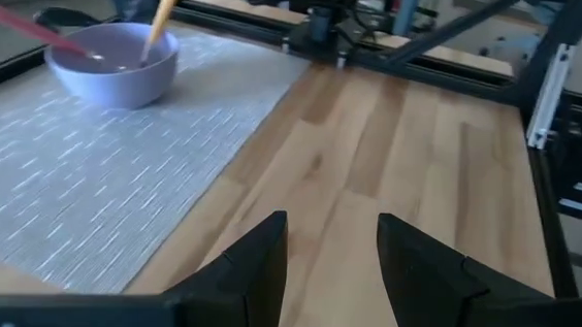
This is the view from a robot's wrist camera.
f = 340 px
The point at (163, 283) lies at roughly 28.9 cm from the camera.
The scene depth at the point at (514, 299) is 5.5 cm.
Taking depth into account, the point at (514, 299) and the point at (554, 152) are 53.3 cm apart.
